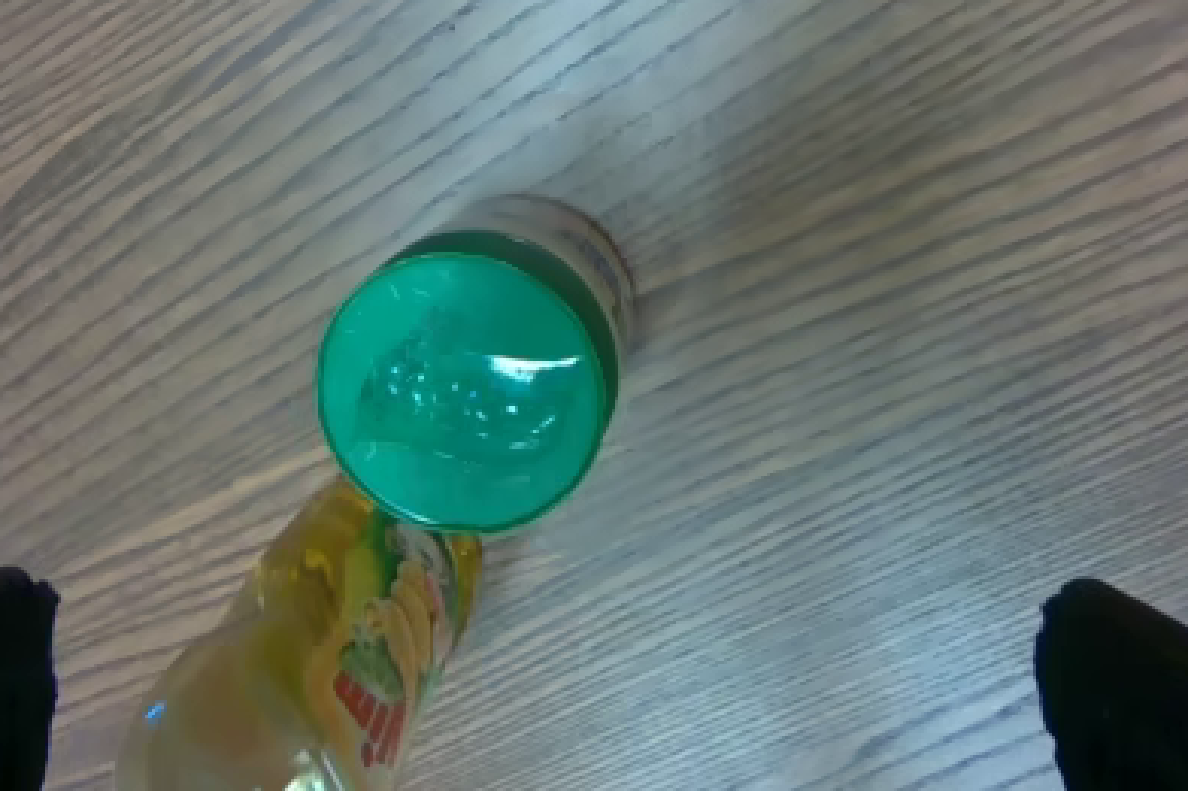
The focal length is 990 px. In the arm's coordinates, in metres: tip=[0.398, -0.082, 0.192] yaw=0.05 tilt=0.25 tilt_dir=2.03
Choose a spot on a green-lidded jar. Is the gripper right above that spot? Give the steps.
Green-lidded jar: at (480, 334)
Spot straight below the gripper: (641, 249)
Offset right in the picture ≈ -0.030 m
Offset up in the picture ≈ -0.003 m
Picture right, in the arm's axes = (cos(yaw), sin(yaw)) = (cos(0.05), sin(0.05)) = (0.999, 0.050)
Picture up, in the arm's axes = (-sin(yaw), cos(yaw)) = (-0.050, 0.999)
Move = offset right × picture right + offset up × picture up = -0.030 × (0.999, 0.050) + (-0.003) × (-0.050, 0.999) = (-0.030, -0.004) m
Target = tip + move = (0.398, -0.082) + (-0.030, -0.004) = (0.368, -0.086) m
Length of the move = √((-0.030)² + (-0.004)²) = 0.030 m
Lined up (within 0.02 m)? 0.030 ≥ 0.02, so no
